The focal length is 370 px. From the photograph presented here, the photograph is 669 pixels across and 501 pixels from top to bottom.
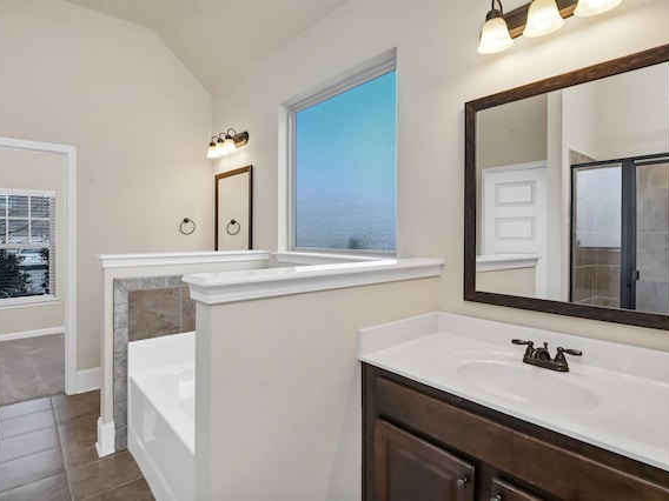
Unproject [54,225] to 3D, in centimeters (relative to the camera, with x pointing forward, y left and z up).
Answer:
(464, 354, 32)

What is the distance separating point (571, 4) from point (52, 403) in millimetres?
3966

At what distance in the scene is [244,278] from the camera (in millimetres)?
1155

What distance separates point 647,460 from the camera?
0.85m

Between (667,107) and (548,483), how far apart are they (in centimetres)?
123

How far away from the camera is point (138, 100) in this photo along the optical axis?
3.43m

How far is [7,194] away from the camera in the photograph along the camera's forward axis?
14.5 feet

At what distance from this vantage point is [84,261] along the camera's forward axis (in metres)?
3.15

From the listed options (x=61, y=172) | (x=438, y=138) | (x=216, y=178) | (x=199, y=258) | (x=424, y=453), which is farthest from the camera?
(x=61, y=172)

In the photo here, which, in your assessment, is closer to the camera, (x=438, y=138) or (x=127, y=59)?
(x=438, y=138)

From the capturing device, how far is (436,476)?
1214mm

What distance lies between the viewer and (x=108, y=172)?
329 centimetres

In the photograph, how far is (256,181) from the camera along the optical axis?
3.23m

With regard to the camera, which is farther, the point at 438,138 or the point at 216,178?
the point at 216,178

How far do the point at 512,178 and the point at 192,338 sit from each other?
7.03 feet

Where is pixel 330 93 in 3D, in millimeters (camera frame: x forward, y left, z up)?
(2690, 32, 1131)

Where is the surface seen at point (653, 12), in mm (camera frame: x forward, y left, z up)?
(1268, -1055, 791)

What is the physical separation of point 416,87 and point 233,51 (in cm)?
197

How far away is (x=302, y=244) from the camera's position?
2992 mm

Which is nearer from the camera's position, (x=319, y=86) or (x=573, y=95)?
(x=573, y=95)

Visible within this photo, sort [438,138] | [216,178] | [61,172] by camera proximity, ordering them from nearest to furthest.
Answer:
[438,138] → [216,178] → [61,172]

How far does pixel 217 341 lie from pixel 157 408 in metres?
0.99

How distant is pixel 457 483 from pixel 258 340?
2.48ft
